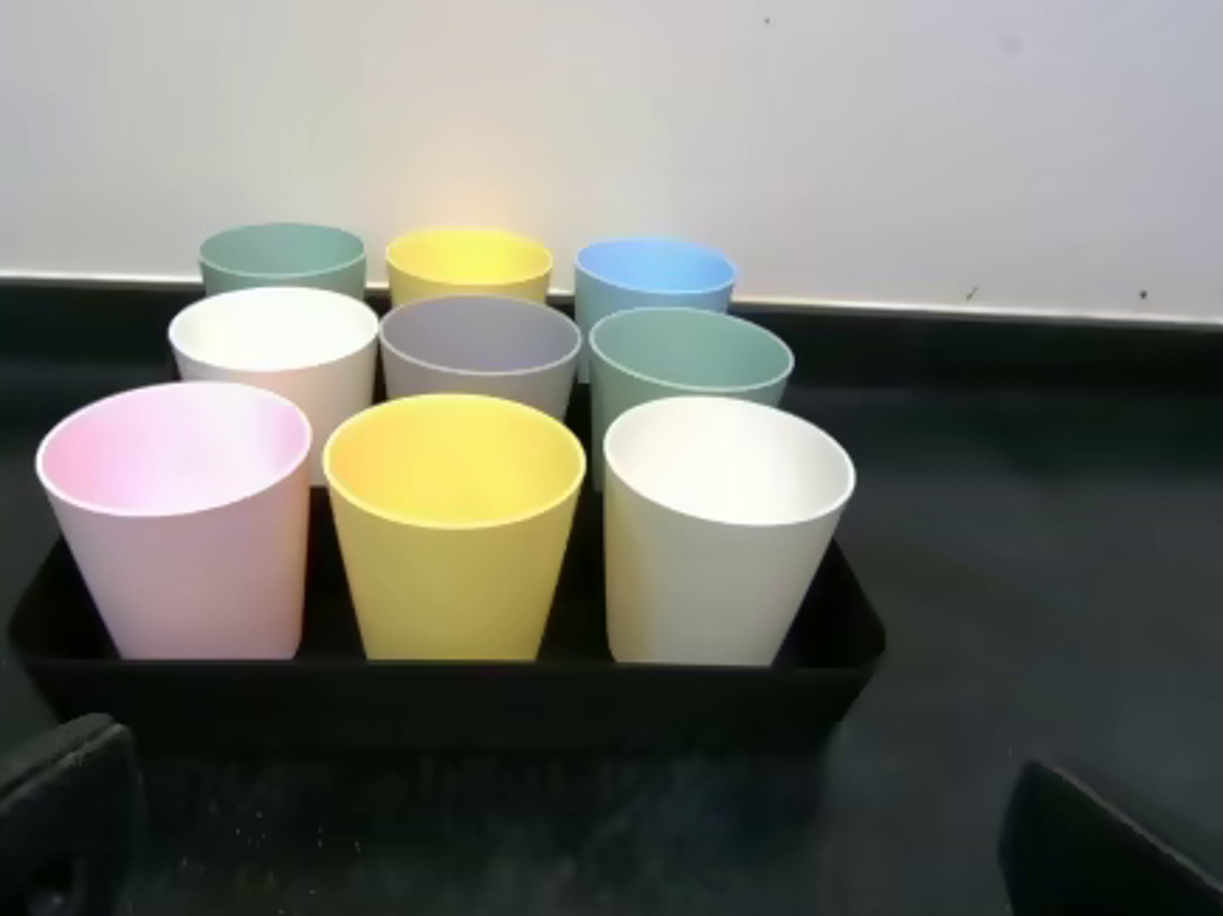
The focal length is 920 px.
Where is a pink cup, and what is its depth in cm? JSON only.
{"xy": [170, 466], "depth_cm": 29.1}
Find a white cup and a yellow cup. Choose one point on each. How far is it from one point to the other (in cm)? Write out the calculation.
White cup: at (728, 474), depth ~ 30.4 cm
Yellow cup: at (452, 466), depth ~ 29.5 cm
Difference in the image plane ~ 9.1 cm
Depth difference = 30.4 - 29.5 = 0.9 cm
Straight-line distance = sqrt(difference in the image plane**2 + depth difference**2) = sqrt(9.1**2 + 0.9**2) = 9.1 cm
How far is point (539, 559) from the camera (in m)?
0.26
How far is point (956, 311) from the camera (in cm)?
49.7
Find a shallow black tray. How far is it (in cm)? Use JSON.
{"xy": [565, 703], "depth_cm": 27.1}
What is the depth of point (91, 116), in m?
0.44
